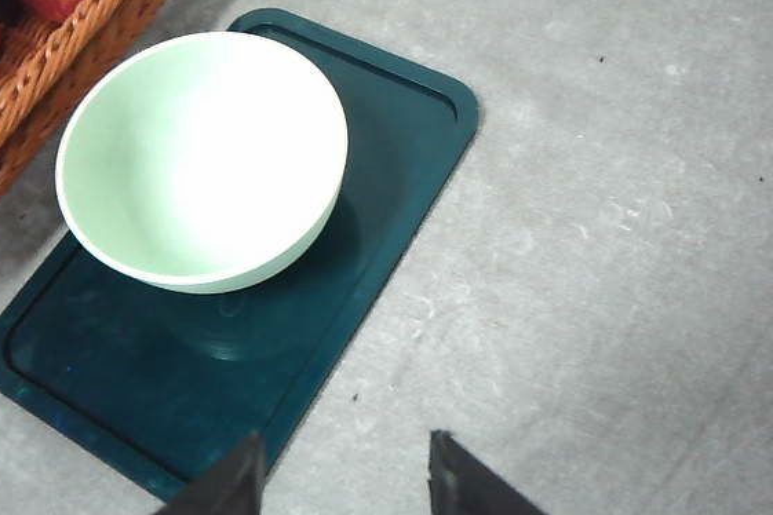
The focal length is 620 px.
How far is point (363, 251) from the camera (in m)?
0.325
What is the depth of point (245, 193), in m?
0.336
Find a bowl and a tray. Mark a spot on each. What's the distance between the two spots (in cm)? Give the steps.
Bowl: at (201, 157), depth ≈ 33.8 cm
Tray: at (153, 375), depth ≈ 31.0 cm
Gap across the image ≈ 11.6 cm
Depth gap = 33.8 − 31.0 = 2.8 cm
Total distance = √(gap across the image² + depth gap²) = √(11.6² + 2.8²) = 11.9 cm
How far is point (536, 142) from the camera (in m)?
0.342
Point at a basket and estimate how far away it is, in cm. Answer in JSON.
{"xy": [48, 64], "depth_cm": 31.3}
